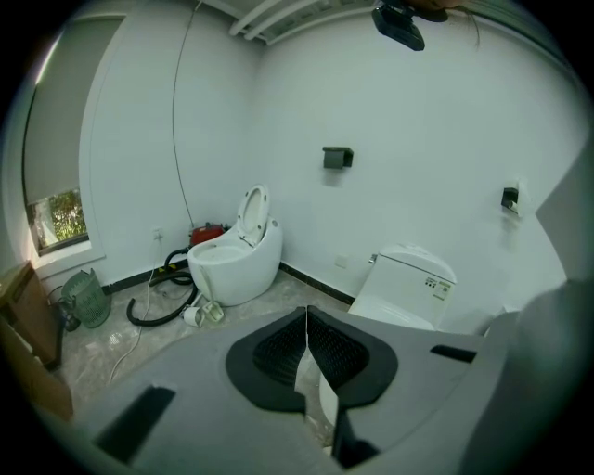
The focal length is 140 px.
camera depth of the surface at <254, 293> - 0.975 m
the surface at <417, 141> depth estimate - 0.552 m
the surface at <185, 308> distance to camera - 0.717 m
